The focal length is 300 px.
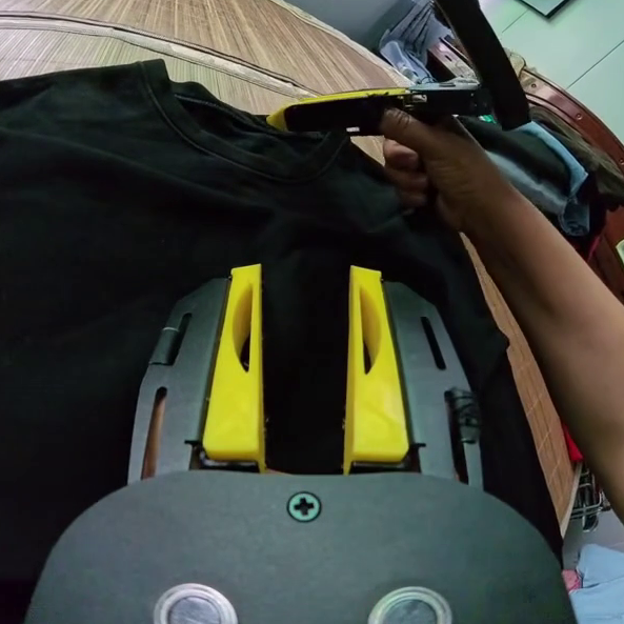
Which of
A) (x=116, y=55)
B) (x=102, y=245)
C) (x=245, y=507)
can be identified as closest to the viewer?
(x=245, y=507)

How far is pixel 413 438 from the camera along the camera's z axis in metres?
0.07

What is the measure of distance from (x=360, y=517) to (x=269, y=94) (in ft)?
1.38

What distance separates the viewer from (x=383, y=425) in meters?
0.07

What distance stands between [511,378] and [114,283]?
1.593 feet

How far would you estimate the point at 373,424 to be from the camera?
2.84 inches

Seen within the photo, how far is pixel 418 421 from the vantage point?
72 millimetres

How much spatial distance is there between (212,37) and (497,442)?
2.167 ft

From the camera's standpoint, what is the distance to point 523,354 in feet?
1.67

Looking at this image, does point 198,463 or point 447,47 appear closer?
point 198,463

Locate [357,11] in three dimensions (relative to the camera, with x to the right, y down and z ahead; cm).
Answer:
(30.8, -185.7, 123.6)

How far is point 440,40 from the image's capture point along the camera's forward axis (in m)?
1.29

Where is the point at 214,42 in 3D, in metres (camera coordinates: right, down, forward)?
(-0.140, -0.380, 0.298)

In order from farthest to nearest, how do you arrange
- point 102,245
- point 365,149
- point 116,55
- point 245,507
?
point 365,149 → point 116,55 → point 102,245 → point 245,507

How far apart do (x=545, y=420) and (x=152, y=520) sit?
2.241 ft

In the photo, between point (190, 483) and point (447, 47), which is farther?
point (447, 47)

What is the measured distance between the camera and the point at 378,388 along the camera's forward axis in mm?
80

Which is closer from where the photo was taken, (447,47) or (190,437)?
(190,437)

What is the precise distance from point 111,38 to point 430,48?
2020 mm

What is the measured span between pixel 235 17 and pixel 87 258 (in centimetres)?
61.6

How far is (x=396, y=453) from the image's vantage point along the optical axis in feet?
0.22

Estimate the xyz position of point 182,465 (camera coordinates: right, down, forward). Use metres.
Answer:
(-0.029, 0.036, 0.060)

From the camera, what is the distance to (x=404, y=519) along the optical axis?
48 mm
